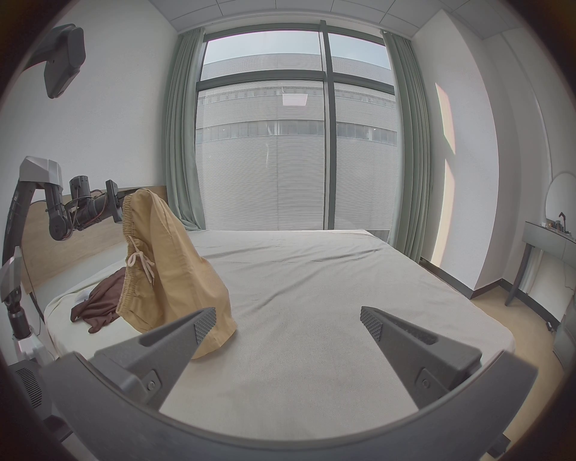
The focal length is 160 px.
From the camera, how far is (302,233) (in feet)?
4.50

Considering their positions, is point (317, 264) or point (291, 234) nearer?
point (317, 264)

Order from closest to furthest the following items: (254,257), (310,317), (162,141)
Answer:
1. (310,317)
2. (254,257)
3. (162,141)

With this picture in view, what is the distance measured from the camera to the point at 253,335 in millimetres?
383

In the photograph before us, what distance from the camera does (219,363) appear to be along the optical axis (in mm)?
286

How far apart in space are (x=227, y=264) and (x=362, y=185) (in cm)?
138.9

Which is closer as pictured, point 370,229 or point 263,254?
point 263,254

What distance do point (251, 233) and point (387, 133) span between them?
172.9cm

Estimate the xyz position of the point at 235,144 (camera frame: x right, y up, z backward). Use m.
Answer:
(-0.532, 0.887, -1.417)

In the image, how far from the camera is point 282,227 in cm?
163.7

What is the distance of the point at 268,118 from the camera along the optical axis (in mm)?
1361

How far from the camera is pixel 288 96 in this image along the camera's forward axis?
1304 millimetres

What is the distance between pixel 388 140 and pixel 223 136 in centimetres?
172.3

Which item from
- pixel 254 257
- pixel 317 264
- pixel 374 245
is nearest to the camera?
pixel 317 264

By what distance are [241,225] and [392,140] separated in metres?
1.86

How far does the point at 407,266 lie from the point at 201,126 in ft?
7.11

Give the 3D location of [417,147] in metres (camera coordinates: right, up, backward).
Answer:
(1.318, 0.847, -1.169)

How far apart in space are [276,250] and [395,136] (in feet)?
5.53

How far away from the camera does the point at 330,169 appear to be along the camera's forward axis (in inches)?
54.06

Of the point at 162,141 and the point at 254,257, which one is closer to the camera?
the point at 254,257

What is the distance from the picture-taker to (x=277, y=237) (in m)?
1.25

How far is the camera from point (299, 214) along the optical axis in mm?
1610

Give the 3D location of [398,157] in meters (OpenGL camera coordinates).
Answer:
(1.119, 0.747, -1.269)
